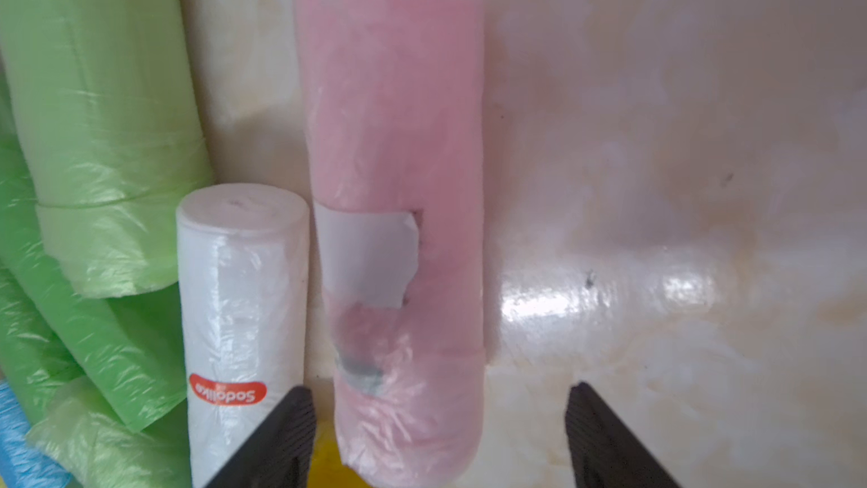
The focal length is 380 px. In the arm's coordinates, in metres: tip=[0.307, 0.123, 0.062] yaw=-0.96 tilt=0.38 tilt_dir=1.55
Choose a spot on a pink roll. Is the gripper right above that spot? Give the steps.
Pink roll: pixel (379, 250)
Where the gripper would land: (445, 382)
Offset right in the picture: about -0.014 m
Offset up in the picture: about 0.038 m
Picture right, in the arm's axes = (cos(yaw), sin(yaw)) = (cos(-0.96), sin(-0.96)) = (0.574, -0.819)
Picture up, in the arm's axes = (-sin(yaw), cos(yaw)) = (0.819, 0.574)
Move = offset right * picture right + offset up * picture up = -0.014 * (0.574, -0.819) + 0.038 * (0.819, 0.574) = (0.023, 0.033) m
Goal = tip + move = (0.307, 0.123) + (0.023, 0.033) = (0.330, 0.156) m
Distance to move = sqrt(0.023^2 + 0.033^2) = 0.040 m
Lined up (within 0.02 m)? 0.040 >= 0.02, so no
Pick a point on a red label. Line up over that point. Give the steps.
Red label: pixel (218, 393)
Where the gripper would land: (445, 382)
Offset right in the picture: about -0.086 m
Offset up in the picture: about -0.028 m
Picture right, in the arm's axes = (cos(yaw), sin(yaw)) = (cos(-0.96), sin(-0.96)) = (0.574, -0.819)
Picture up, in the arm's axes = (-sin(yaw), cos(yaw)) = (0.819, 0.574)
Move = offset right * picture right + offset up * picture up = -0.086 * (0.574, -0.819) + (-0.028) * (0.819, 0.574) = (-0.072, 0.054) m
Goal = tip + move = (0.307, 0.123) + (-0.072, 0.054) = (0.235, 0.177) m
Distance to move = sqrt((-0.072)^2 + 0.054^2) = 0.090 m
Lined up to begin with (within 0.02 m)? 0.090 >= 0.02, so no
